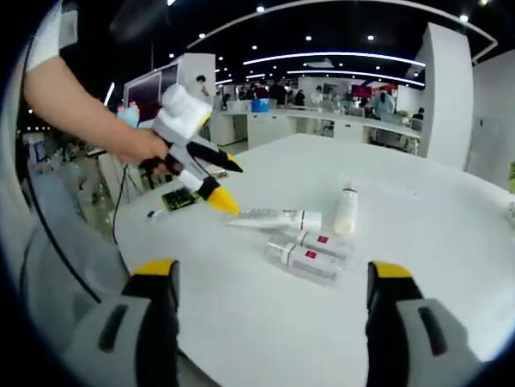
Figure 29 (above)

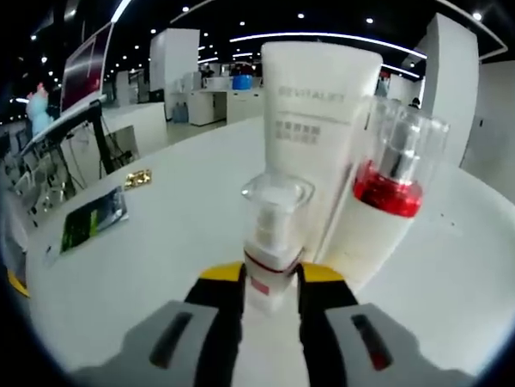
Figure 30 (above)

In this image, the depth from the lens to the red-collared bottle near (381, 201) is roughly 67 mm.
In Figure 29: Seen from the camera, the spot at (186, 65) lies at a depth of 3293 mm.
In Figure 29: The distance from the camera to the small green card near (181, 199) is 448 mm.
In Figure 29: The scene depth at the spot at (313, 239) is 264 mm.
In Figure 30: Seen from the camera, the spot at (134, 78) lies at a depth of 3410 mm.
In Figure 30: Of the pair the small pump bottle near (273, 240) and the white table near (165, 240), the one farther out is the white table.
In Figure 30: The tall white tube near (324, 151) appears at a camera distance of 79 mm.
